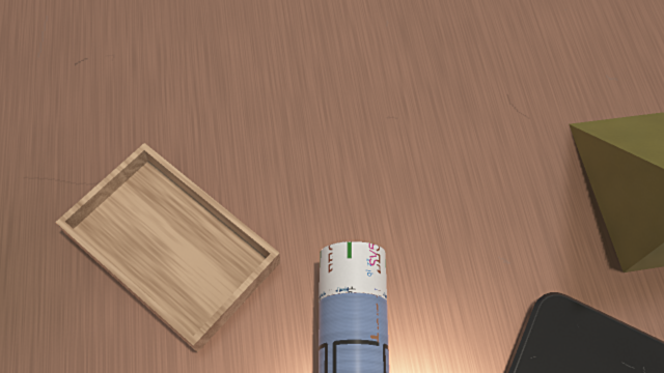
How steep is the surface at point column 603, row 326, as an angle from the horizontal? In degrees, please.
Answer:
Approximately 0 deg.
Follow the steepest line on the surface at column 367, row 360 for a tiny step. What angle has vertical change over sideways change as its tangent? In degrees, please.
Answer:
Approximately 18 deg.
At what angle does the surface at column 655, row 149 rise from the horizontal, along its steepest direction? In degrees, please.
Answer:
Approximately 46 deg.
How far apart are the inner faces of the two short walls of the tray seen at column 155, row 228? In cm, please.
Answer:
Approximately 7.1 cm.
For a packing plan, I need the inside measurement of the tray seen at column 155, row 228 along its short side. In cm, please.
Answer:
Approximately 4.3 cm.
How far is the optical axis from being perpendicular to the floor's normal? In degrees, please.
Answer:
Approximately 64 deg.
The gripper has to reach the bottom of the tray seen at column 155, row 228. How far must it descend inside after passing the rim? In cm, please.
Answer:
Approximately 0.9 cm.
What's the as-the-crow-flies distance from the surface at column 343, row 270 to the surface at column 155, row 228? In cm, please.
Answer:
Approximately 8.4 cm.
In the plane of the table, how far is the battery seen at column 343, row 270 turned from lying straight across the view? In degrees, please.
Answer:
Approximately 90 deg.
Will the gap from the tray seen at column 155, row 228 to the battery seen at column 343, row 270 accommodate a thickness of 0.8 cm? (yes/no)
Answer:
Yes.
